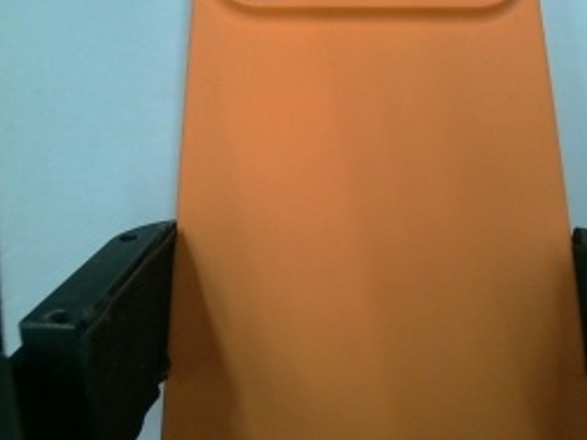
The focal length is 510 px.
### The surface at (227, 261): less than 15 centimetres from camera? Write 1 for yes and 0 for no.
1

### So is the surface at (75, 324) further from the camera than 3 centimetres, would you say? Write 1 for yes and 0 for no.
1

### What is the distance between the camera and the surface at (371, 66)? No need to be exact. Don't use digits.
Eight centimetres

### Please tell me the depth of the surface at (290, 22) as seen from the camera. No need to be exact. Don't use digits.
Nine centimetres

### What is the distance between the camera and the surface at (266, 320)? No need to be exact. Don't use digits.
Eight centimetres

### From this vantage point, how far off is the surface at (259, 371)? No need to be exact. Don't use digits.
Seven centimetres

